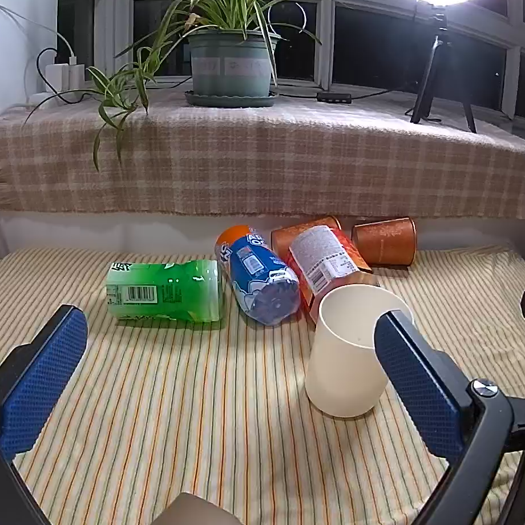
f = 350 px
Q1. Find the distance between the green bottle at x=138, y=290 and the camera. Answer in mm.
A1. roughly 337 millimeters

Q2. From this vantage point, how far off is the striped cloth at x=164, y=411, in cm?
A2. roughly 25.7 centimeters

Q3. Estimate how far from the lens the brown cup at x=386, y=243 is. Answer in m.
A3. roughly 0.440 meters

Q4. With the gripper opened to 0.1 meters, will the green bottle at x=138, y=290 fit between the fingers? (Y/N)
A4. Y

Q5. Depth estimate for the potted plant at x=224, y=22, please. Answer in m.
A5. roughly 0.466 meters

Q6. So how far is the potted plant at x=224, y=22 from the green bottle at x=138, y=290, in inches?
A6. roughly 15.4 inches

